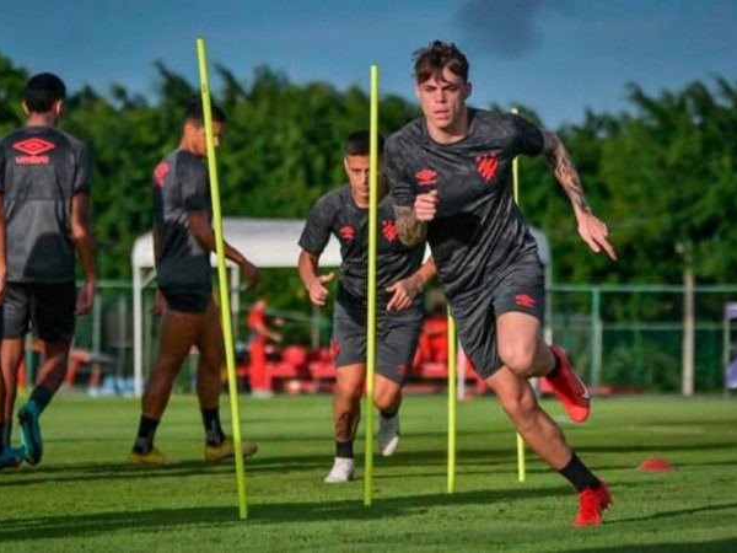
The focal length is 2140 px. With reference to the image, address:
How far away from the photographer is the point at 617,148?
46703 mm

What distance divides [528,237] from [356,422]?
11.0 ft

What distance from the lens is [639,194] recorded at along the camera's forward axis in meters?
43.1

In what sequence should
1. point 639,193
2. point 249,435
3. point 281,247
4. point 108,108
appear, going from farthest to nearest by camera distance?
1. point 108,108
2. point 639,193
3. point 281,247
4. point 249,435

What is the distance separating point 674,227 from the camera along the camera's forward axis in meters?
42.0

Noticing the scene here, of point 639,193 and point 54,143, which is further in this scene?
point 639,193

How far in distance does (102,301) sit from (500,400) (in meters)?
29.4

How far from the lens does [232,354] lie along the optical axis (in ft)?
34.3

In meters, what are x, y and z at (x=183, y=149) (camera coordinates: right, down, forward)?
(-1.25, -0.86, 14.47)

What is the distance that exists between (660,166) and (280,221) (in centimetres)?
1128

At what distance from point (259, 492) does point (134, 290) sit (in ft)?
78.7

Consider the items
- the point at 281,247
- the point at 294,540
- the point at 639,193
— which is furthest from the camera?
the point at 639,193

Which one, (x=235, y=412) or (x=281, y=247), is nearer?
(x=235, y=412)

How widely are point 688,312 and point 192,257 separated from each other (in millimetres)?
25213

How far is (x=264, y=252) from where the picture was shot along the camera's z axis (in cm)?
3188

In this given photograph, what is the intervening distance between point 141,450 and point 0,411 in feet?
4.35

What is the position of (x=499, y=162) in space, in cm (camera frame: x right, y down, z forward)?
(61, -53, 999)

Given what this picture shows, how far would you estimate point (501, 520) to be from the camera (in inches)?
389

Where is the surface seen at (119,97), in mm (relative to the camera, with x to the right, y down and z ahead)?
(-7590, -5454, 65314)

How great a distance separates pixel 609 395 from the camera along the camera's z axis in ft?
119

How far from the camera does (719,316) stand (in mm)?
39273

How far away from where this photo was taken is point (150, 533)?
30.6ft

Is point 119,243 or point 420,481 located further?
point 119,243
